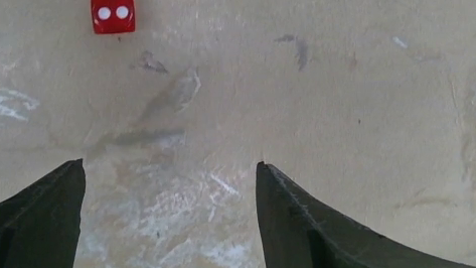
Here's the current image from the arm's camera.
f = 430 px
**Question:** How much more must the gripper move forward for its fingers to be level with the red die near x=113, y=8, in cm?
**Answer:** 6.4 cm forward.

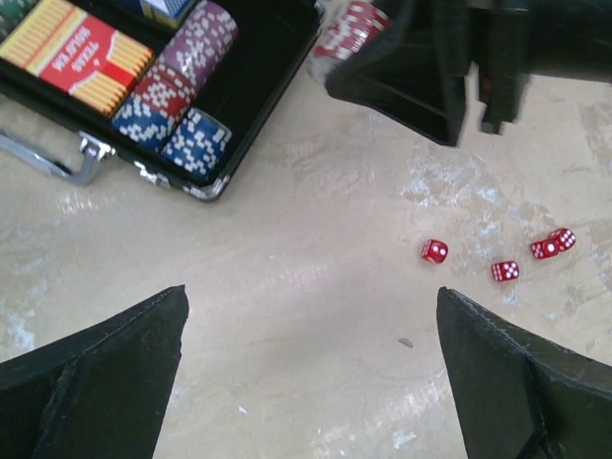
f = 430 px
**Question:** How much more must the gripper move forward for its fingers to be level with the red die near x=433, y=254, in cm?
**Answer:** 15.1 cm forward.

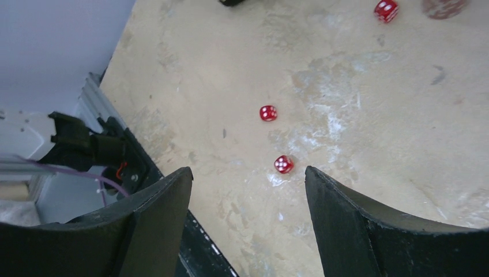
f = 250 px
**Question:** How much more must the gripper move forward for its fingers to be level with the dice near x=267, y=109, in cm?
**Answer:** 17.4 cm forward.

